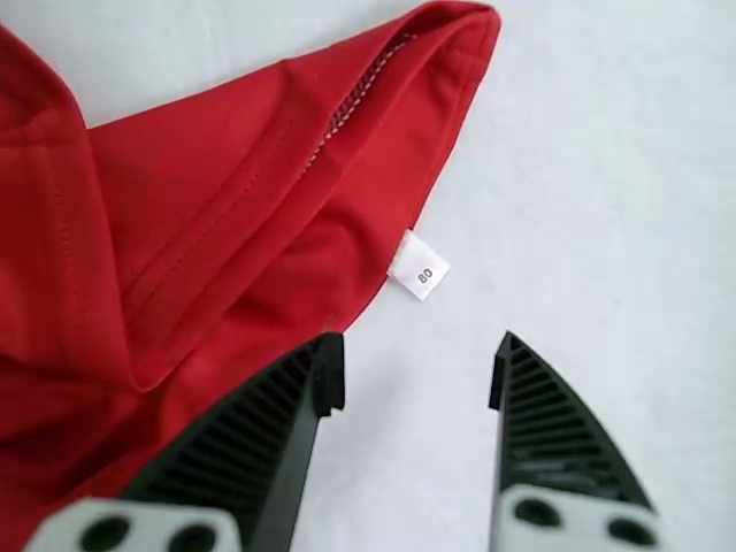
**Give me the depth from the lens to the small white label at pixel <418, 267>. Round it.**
Around 6 inches

